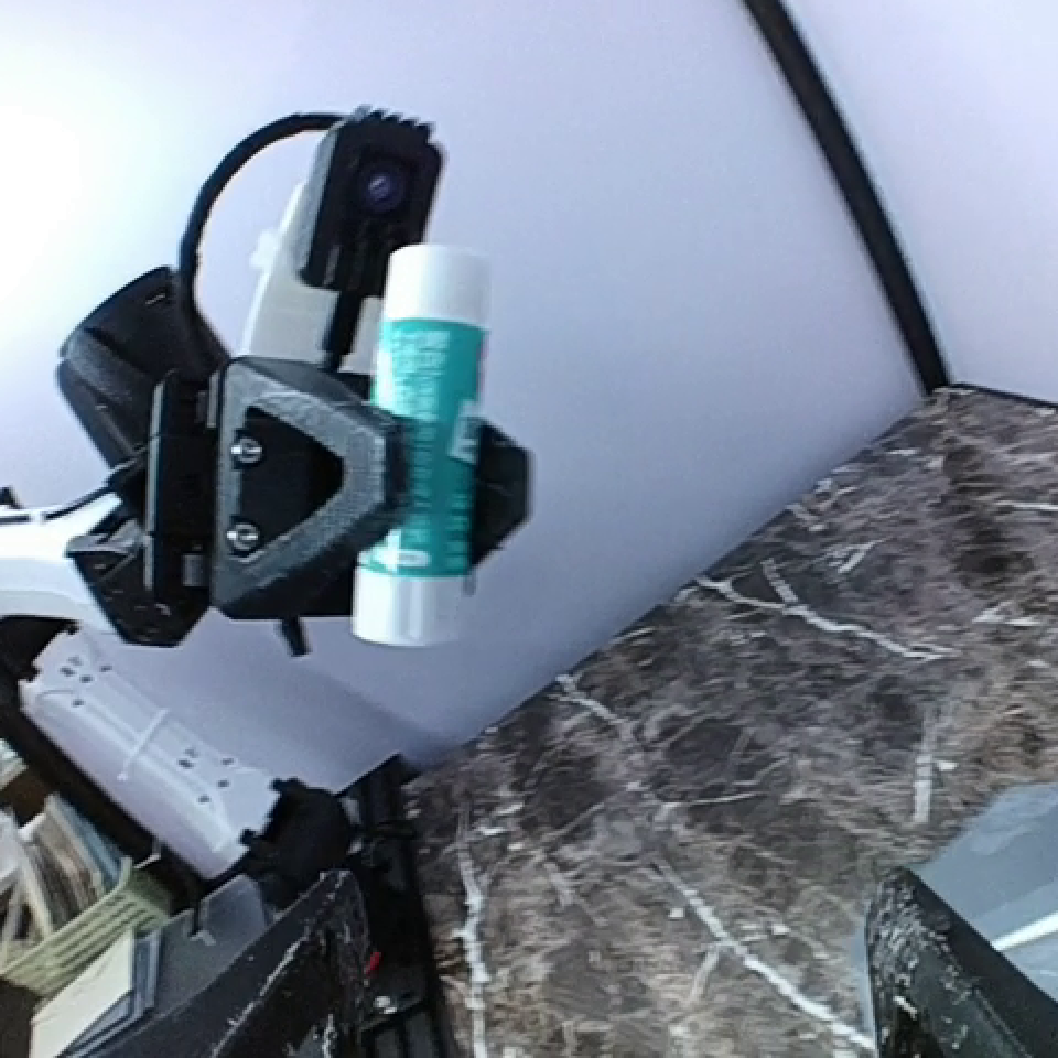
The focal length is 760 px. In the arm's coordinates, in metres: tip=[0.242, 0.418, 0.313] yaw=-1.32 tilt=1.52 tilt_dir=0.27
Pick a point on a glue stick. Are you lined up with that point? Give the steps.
Glue stick: at (411, 578)
Going straight down, the gripper lands: below the image
Error right in the image ≈ -0.030 m
Error up in the image ≈ 0.064 m
Image right, in the arm's axes = (cos(yaw), sin(yaw)) = (cos(-1.32), sin(-1.32)) = (0.248, -0.969)
Image up, in the arm's axes = (-sin(yaw), cos(yaw)) = (0.969, 0.248)
Move = error right * image right + error up * image up = -0.030 * (0.248, -0.969) + 0.064 * (0.969, 0.248) = (0.055, 0.045) m
New position = tip + move = (0.242, 0.418) + (0.055, 0.045) = (0.297, 0.463) m
Distance to move = sqrt(0.055^2 + 0.045^2) = 0.071 m
Lined up (within 0.02 m)? 0.071 >= 0.02, so no
